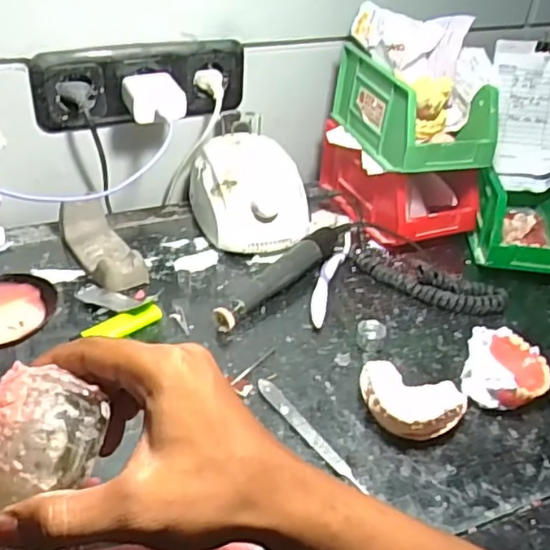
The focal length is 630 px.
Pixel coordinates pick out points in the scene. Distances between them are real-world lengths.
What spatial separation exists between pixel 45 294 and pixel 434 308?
13.65 inches

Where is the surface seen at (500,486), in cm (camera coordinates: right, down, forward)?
(15.3, 14.3, 43.4)

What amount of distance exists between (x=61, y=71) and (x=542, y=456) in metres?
0.533

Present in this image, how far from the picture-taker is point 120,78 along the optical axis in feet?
2.062

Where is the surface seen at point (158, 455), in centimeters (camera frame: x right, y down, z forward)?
(-5.3, 8.1, 28.8)

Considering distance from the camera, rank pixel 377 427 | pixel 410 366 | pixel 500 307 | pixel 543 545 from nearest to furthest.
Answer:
pixel 543 545, pixel 377 427, pixel 410 366, pixel 500 307

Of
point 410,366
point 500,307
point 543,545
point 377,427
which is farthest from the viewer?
point 500,307

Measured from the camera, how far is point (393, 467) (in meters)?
0.441

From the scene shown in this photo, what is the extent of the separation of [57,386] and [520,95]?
22.91 inches

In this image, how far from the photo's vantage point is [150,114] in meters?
0.604

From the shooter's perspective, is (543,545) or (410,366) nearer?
(543,545)

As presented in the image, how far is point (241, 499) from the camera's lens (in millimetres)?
290

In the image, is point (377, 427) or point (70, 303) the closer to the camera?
point (377, 427)

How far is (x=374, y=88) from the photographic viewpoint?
0.622 m

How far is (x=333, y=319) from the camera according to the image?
561 mm

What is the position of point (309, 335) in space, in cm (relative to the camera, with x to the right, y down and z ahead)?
(3.0, 5.2, 54.7)

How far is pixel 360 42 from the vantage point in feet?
2.100

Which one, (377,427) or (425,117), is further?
(425,117)

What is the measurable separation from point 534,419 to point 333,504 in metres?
0.244

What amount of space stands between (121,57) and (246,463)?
0.464 metres

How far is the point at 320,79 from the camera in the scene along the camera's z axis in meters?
0.720

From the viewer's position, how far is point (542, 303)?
0.604m

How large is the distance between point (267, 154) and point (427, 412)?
0.327m
